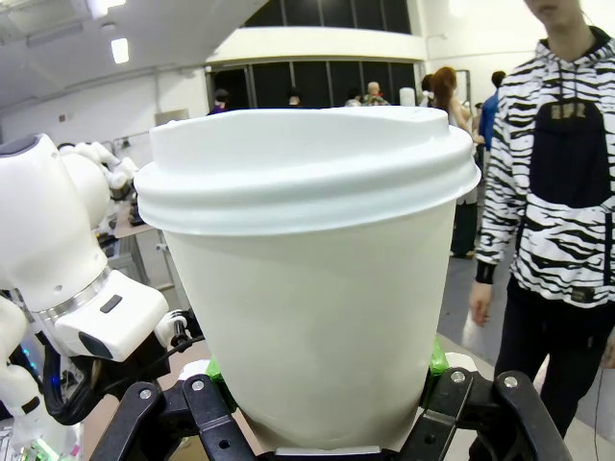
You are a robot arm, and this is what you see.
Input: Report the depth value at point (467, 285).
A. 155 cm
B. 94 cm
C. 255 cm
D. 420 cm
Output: C
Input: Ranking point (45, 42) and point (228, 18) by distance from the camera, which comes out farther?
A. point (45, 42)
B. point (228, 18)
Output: B
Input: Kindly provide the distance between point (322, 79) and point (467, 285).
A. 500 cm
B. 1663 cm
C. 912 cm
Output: A
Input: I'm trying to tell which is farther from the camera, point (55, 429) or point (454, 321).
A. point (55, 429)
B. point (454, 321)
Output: B
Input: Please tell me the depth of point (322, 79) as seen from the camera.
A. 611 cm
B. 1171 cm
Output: A
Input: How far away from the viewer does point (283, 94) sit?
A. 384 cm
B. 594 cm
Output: B
